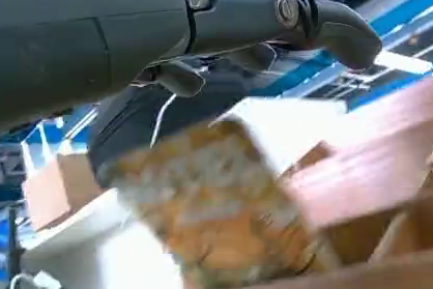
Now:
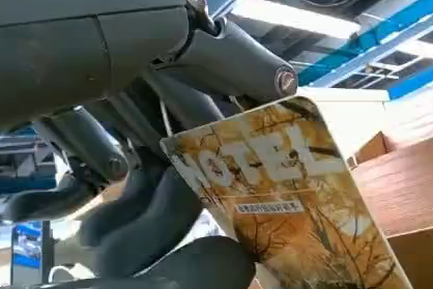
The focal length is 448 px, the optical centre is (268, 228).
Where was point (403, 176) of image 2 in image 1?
[336, 177]
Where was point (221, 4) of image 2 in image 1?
hidden
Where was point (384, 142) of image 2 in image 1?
[324, 149]
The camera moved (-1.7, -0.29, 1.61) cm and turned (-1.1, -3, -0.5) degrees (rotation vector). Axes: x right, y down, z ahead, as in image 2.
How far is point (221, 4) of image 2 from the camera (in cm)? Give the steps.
Same point in image 1: hidden, so can't triangulate
Estimated depth ≈ 290.7 cm
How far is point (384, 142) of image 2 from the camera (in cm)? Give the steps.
Same point in image 1: (324, 149)
Lens distortion: small
Corrected for the turn = (324, 149) rotated by (1.1, 3, 0.5) degrees = (349, 140)
Disparity in x = 349 - 384 = -35 px
Pixels from centre = 349 - 268 = 81 px
Depth = (focal length * move right - pixels from centre * move ahead) / disparity = (448 * (-1.7) - 81 * 1.61) / (-35) = (-761.6 - 130.41) / (-35) = -892.01 / (-35) = 25.5 cm
